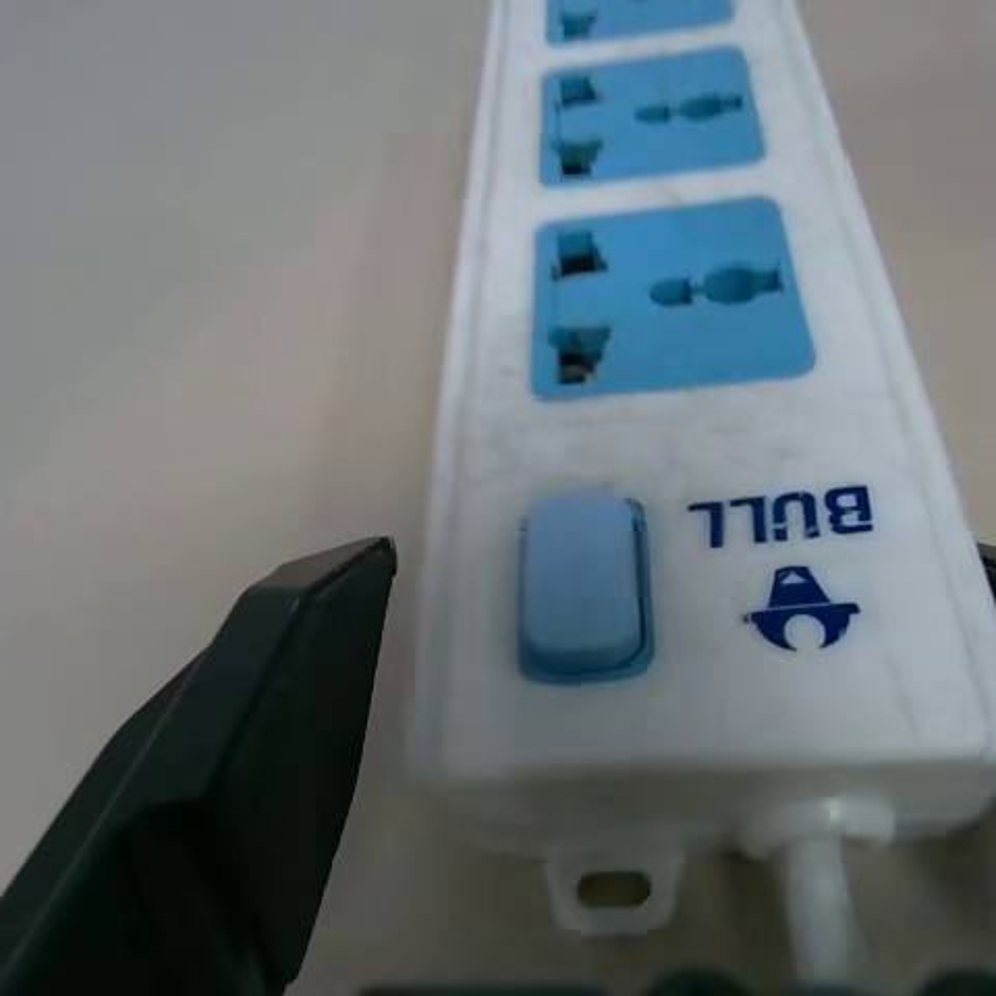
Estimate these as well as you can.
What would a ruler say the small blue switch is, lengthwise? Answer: 1.9 cm.
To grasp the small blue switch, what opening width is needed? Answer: 1.2 cm.
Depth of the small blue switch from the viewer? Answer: 7.5 cm.
